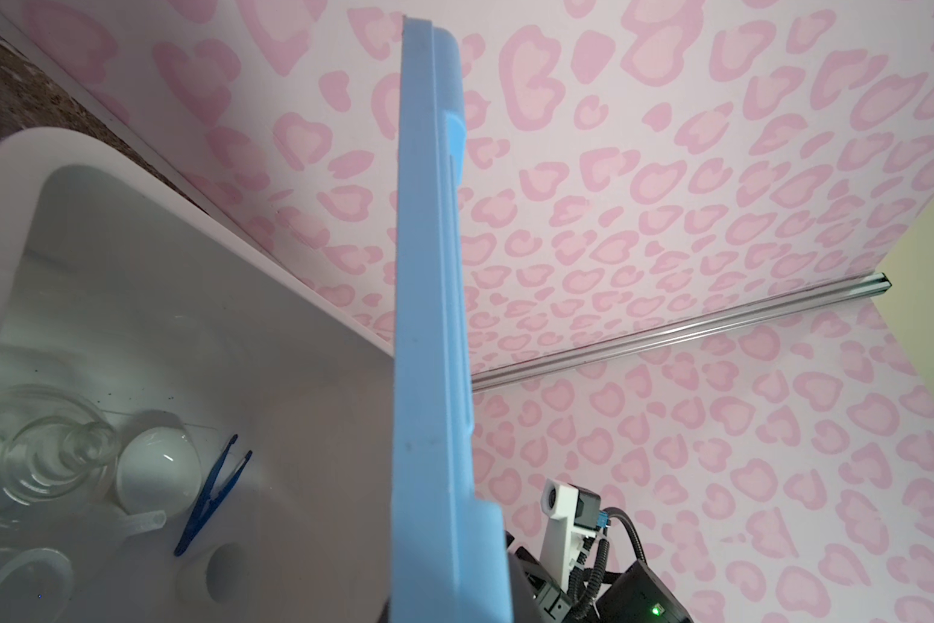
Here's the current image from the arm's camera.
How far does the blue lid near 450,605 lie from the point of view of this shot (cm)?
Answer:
Roughly 6.0 cm from the viewpoint.
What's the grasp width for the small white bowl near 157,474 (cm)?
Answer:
That'd be about 6.6 cm.
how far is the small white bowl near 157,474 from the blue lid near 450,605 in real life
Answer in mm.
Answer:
Somewhere around 359 mm.
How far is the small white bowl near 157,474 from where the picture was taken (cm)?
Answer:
32.2 cm or so.
